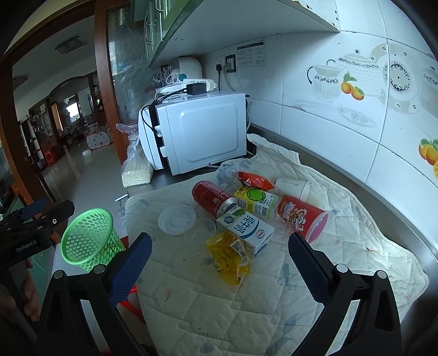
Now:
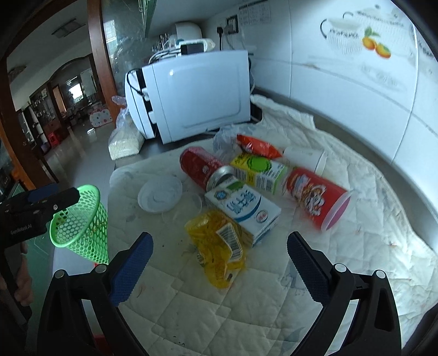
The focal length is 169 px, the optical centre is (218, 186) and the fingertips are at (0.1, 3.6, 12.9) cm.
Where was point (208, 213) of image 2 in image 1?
[221, 233]
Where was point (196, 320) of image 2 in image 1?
[216, 313]
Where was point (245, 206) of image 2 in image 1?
[248, 227]
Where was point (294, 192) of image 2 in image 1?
[283, 215]
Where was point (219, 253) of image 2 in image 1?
[233, 259]
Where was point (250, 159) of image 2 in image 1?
[248, 191]
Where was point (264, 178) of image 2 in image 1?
[260, 205]
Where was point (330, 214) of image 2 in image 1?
[311, 230]
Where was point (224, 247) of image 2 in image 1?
[236, 255]
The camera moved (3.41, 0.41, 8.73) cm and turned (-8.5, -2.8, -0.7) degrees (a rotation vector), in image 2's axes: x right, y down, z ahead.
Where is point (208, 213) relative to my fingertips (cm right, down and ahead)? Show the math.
Same point in image 1: (221, 233)
Lens distortion: small
Corrected for the turn = (221, 233) rotated by (8.5, 2.8, 0.7) degrees = (229, 207)
Parallax in x = 229 - 208 = 21 px
Pixels from centre = 229 - 218 = 11 px
Depth = (focal length · move right - pixels from centre · move ahead) / parallax = (169 · 3.41 - 11 · 8.73) / 21 = (576.29 - 96.03) / 21 = 480.26 / 21 = 22.9 cm
Right of the camera = (x - centre x) · depth / focal length = (208 - 218) · 22.9 / 169 = -1.4 cm
Down from the camera = (y - centre y) · depth / focal length = (213 - 186) · 22.9 / 169 = 3.7 cm
From the fingertips = (right, down, depth) - fingertips = (-1.4, 3.7, 22.9) - (0.1, 3.6, 12.9) = (-1.5, 0.1, 10.0) cm
Between the fingers? no
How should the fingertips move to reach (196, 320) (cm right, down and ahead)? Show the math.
Same point in image 1: (216, 313)
Lens distortion: large, but it has little effect on this depth
Corrected for the turn = (216, 313) rotated by (8.5, 2.8, 0.7) degrees = (223, 278)
Parallax in y = 278 - 320 = -42 px
Pixels from centre = 278 - 186 = 92 px
Depth = (focal length · move down - pixels from centre · move ahead) / parallax = (169 · 0.41 - 92 · 8.73) / (-42) = (69.29 - 803.16) / (-42) = -733.87 / (-42) = 17.5 cm
Right of the camera ≈ -2.9 cm
Down from the camera ≈ 18.2 cm
From the fingertips = (right, down, depth) - fingertips = (-2.9, 18.2, 17.5) - (0.1, 3.6, 12.9) = (-3.0, 14.6, 4.6) cm
Between the fingers? no
